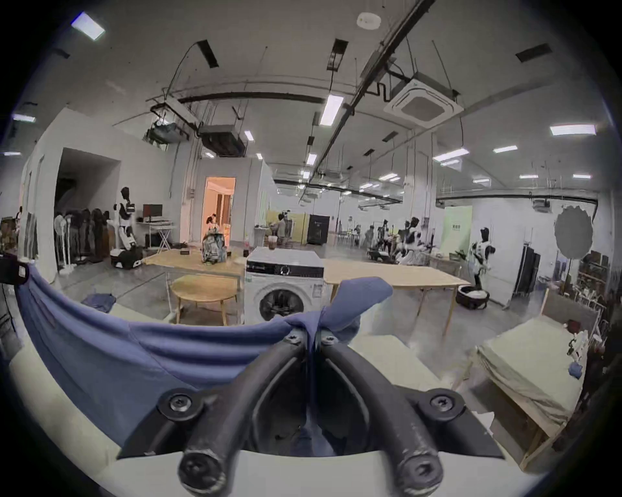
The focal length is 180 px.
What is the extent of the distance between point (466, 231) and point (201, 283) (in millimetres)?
5270

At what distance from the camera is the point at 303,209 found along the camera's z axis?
25.522 feet

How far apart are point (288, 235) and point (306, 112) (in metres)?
4.643

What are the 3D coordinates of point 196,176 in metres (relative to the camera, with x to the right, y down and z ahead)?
(-3.956, -2.497, 5.248)

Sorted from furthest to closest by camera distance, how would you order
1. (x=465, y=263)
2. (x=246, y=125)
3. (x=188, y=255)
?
1. (x=246, y=125)
2. (x=465, y=263)
3. (x=188, y=255)

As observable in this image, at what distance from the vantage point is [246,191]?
5751 millimetres

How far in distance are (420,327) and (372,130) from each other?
285.24 inches

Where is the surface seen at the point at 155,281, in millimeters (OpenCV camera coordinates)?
(-2565, 535, 2292)

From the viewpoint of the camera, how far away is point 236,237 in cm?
588.0

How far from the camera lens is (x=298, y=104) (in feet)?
16.582

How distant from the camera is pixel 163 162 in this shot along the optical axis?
4166 mm

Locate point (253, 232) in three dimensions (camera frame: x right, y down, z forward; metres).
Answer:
(-1.944, -0.530, 5.997)

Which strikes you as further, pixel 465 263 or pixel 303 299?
pixel 465 263

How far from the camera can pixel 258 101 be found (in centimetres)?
481.3

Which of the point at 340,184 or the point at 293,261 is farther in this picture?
the point at 340,184

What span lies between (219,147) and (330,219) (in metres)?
5.085

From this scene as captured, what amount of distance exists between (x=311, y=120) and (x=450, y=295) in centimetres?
748.1

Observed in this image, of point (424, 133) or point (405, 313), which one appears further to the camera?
point (424, 133)

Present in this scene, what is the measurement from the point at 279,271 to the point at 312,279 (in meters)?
0.252

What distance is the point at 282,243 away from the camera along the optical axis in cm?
581.2

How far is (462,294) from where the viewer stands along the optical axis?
265.7 centimetres

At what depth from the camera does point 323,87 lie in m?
2.919

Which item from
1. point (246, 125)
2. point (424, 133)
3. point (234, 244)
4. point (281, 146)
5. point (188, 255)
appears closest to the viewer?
point (188, 255)
